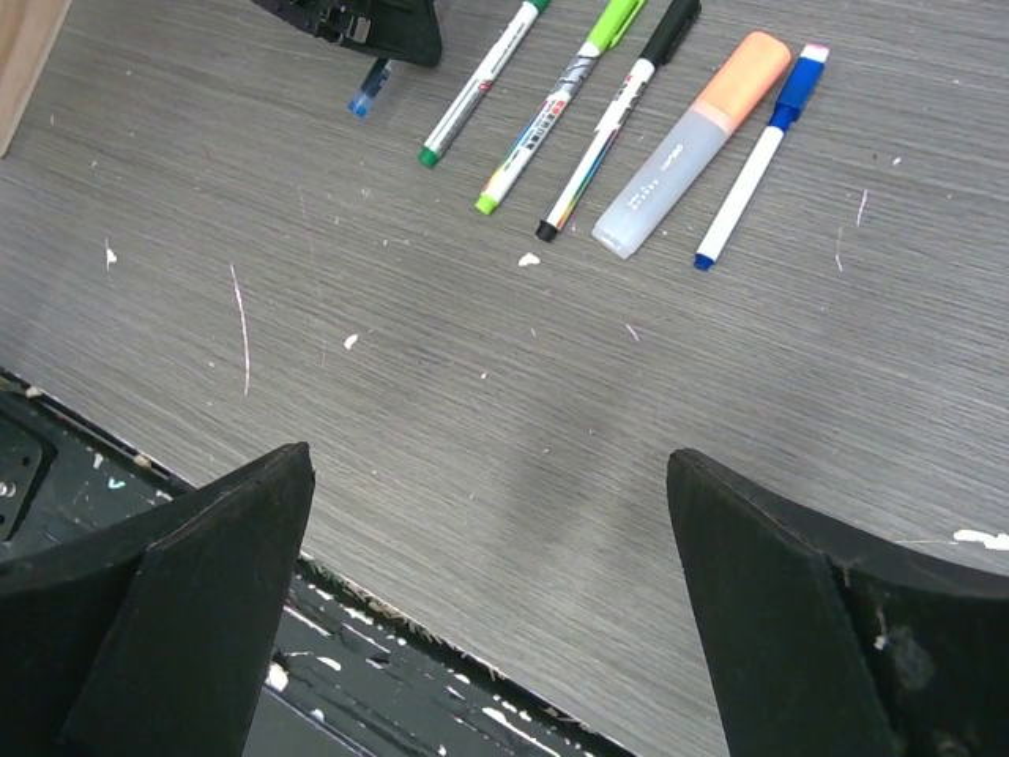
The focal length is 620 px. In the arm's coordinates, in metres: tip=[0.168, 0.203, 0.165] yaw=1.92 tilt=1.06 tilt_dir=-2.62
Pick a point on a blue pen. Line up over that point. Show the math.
Blue pen: at (811, 63)
Spot straight below the gripper: (587, 471)
Offset right in the picture ≈ 0.106 m
Offset up in the picture ≈ 0.178 m
Picture right, in the arm's axes = (cos(yaw), sin(yaw)) = (cos(1.92), sin(1.92)) = (-0.342, 0.940)
Picture up, in the arm's axes = (-sin(yaw), cos(yaw)) = (-0.940, -0.342)
Move = offset right · picture right + offset up · picture up = 0.106 · (-0.342, 0.940) + 0.178 · (-0.940, -0.342) = (-0.204, 0.039) m
Goal = tip + move = (0.168, 0.203) + (-0.204, 0.039) = (-0.036, 0.242) m
Length of the move = √((-0.204)² + 0.039²) = 0.208 m
Lined up already (within 0.02 m)? 0.208 ≥ 0.02, so no
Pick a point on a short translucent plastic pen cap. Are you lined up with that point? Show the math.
Short translucent plastic pen cap: at (762, 55)
Spot straight below the gripper: (587, 471)
Offset right in the picture ≈ 0.086 m
Offset up in the picture ≈ 0.184 m
Picture right, in the arm's axes = (cos(yaw), sin(yaw)) = (cos(1.92), sin(1.92)) = (-0.342, 0.940)
Picture up, in the arm's axes = (-sin(yaw), cos(yaw)) = (-0.940, -0.342)
Move = offset right · picture right + offset up · picture up = 0.086 · (-0.342, 0.940) + 0.184 · (-0.940, -0.342) = (-0.202, 0.018) m
Goal = tip + move = (0.168, 0.203) + (-0.202, 0.018) = (-0.034, 0.221) m
Length of the move = √((-0.202)² + 0.018²) = 0.203 m
Lined up (within 0.02 m)? 0.203 ≥ 0.02, so no
